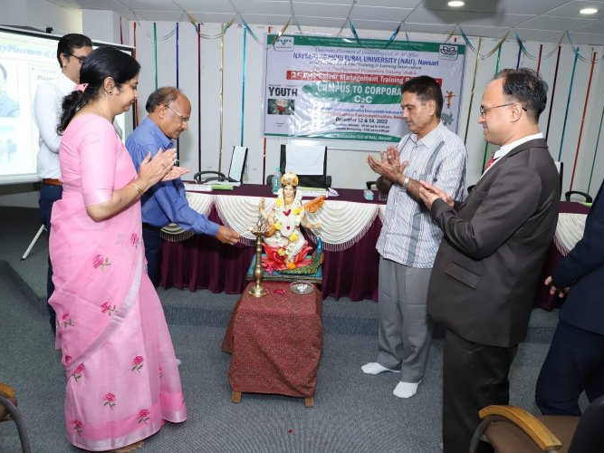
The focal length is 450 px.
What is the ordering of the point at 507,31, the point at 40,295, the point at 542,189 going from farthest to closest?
the point at 507,31 → the point at 40,295 → the point at 542,189

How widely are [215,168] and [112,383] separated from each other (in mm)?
4041

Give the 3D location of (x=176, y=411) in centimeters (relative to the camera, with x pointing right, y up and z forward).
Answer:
(-53, -77, 185)

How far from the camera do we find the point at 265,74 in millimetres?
5095

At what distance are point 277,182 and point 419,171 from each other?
159cm

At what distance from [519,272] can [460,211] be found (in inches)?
10.9

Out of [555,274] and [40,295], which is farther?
[40,295]

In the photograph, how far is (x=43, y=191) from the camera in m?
2.32

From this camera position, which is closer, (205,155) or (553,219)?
(553,219)

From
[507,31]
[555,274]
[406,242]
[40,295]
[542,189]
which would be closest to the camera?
[542,189]

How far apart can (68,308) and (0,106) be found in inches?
109

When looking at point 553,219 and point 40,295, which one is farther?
point 40,295

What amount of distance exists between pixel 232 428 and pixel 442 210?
1275mm

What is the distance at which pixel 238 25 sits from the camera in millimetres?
4981

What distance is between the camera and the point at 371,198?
10.6 ft

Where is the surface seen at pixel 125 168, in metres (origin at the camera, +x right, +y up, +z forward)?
(-0.61, 0.20, 1.52)

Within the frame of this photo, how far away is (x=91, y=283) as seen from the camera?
150 cm

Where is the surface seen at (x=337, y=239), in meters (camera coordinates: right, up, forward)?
(0.24, -0.09, 3.08)

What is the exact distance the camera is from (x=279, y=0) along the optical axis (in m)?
3.98

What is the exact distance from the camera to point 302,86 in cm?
509

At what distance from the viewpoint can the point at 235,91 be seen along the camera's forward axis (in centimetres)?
516

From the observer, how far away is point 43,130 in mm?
2247

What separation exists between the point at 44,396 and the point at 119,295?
3.12 ft
